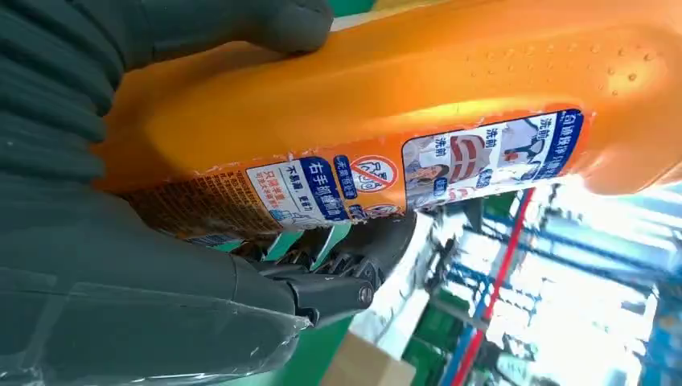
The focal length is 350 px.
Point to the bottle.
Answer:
[403,104]

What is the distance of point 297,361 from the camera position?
0.641 metres
